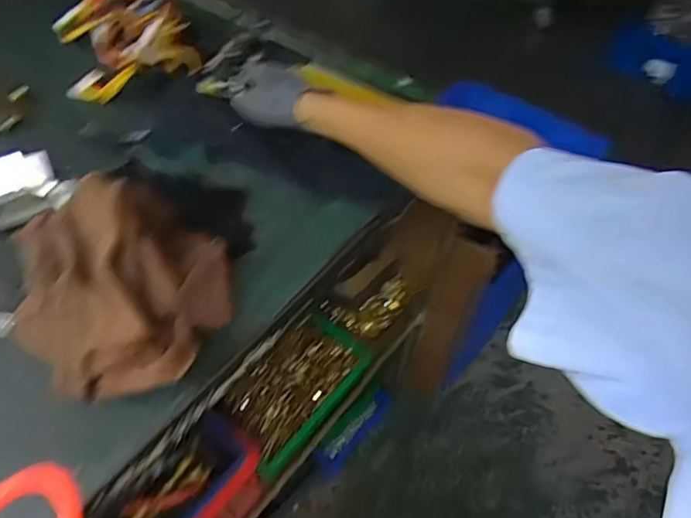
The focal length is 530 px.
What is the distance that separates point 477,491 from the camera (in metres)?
1.150

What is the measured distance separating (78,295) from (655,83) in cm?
260.1

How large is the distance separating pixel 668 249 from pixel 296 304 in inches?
13.28

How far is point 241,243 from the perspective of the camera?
0.554m

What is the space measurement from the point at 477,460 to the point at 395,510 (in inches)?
8.78

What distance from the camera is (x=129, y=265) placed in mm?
444

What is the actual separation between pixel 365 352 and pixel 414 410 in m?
0.368

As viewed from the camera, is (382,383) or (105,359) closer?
(105,359)

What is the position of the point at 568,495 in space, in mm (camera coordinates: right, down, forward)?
(480, 509, 1153)

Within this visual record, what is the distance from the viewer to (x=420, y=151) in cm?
44.5

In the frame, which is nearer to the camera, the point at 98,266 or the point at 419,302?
the point at 98,266

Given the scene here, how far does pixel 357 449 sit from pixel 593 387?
0.853m

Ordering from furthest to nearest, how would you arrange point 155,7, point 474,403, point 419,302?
1. point 474,403
2. point 419,302
3. point 155,7

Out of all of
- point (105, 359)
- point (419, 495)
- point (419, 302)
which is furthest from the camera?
point (419, 495)

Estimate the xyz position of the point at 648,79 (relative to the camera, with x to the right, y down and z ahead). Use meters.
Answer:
(1.309, -0.779, 2.312)

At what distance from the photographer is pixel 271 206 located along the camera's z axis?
587 mm

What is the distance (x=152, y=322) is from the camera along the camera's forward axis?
0.429 m

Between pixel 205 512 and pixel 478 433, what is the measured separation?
0.725 meters

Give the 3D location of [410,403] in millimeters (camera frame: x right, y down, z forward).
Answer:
(147, 327, 1209)

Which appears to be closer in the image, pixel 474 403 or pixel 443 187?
pixel 443 187

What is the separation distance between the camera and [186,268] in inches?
18.82

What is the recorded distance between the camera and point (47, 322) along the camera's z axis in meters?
0.430

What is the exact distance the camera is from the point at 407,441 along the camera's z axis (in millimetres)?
1175
